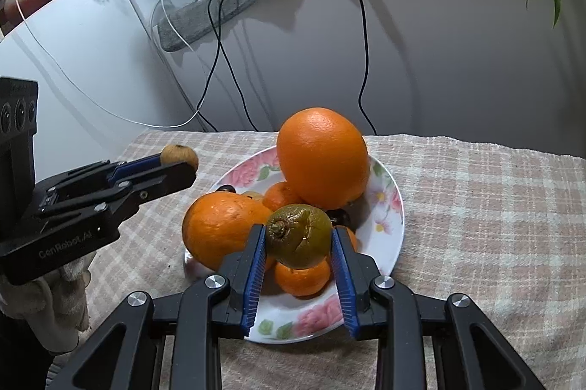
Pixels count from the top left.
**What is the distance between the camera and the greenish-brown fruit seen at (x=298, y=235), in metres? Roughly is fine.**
I'd say 0.11 metres.

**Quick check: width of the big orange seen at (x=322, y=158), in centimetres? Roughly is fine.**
About 6 centimetres, judging by the image.

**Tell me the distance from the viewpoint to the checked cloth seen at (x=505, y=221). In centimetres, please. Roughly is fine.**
15 centimetres from the camera.

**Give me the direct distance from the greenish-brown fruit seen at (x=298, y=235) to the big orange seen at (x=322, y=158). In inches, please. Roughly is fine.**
3 inches or so.

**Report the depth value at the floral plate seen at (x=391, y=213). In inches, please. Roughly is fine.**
7 inches or so.

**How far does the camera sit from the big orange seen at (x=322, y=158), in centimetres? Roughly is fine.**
The big orange seen at (x=322, y=158) sits about 17 centimetres away.

